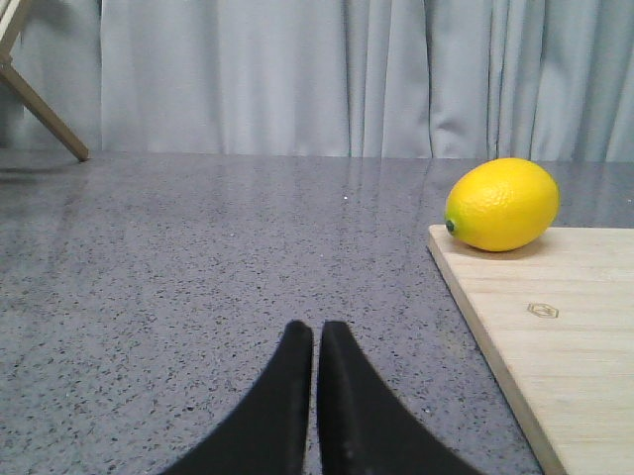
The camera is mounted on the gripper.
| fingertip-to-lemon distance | 25.8 centimetres |
